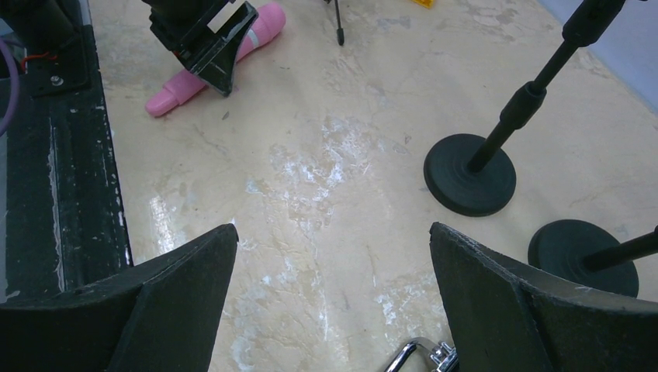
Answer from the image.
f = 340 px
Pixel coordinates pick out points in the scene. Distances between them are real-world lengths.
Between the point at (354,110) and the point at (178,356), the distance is 40 centimetres.
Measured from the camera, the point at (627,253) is 30 centimetres away.
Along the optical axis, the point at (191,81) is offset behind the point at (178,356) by 33 centimetres.
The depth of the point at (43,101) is 43 centimetres.
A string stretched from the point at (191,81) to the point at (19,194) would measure 23 centimetres.
